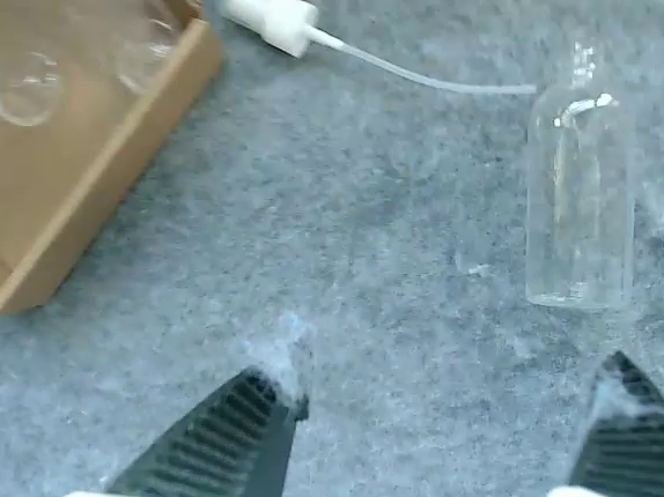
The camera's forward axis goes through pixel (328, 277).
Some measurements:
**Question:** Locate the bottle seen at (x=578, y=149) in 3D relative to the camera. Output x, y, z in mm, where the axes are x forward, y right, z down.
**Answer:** 242, 116, -59

